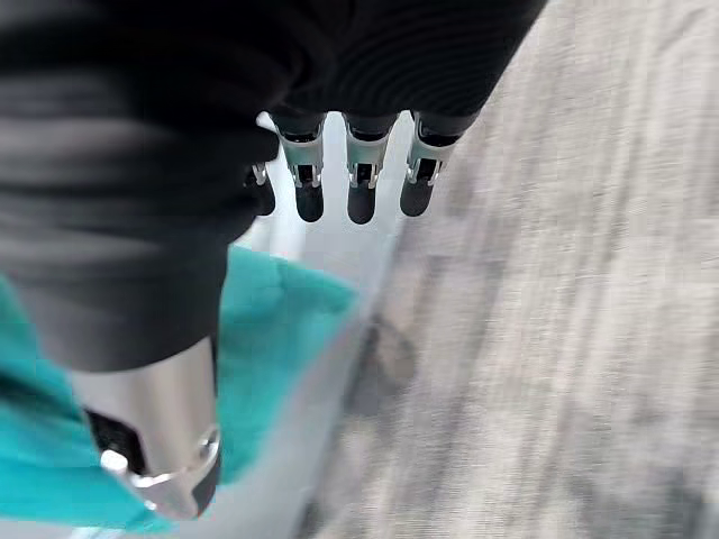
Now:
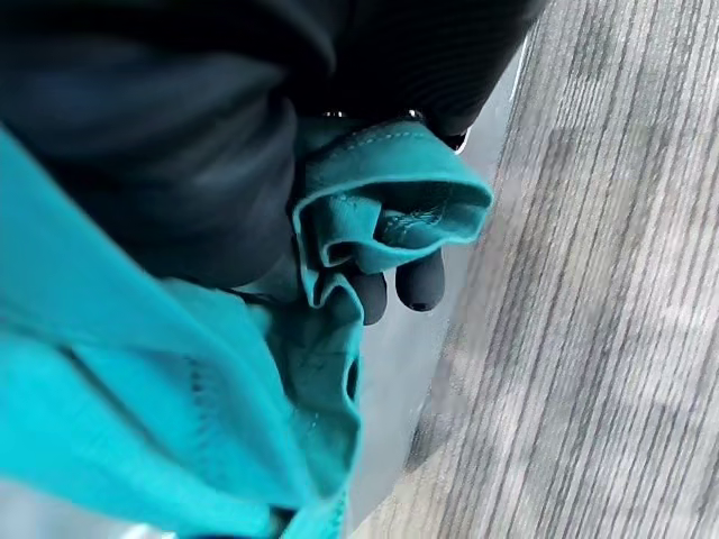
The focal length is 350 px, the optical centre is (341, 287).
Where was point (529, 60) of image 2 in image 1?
hidden
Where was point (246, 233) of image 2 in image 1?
on the gripper
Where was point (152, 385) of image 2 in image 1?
[60, 499]
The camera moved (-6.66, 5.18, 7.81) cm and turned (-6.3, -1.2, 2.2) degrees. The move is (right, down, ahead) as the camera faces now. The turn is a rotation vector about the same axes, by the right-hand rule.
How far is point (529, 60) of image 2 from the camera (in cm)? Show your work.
In image 1: hidden, so can't triangulate
Depth: about 31.9 cm
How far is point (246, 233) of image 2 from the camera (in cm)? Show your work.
In image 1: it moves with the camera, so can't triangulate
Depth: about 6.5 cm
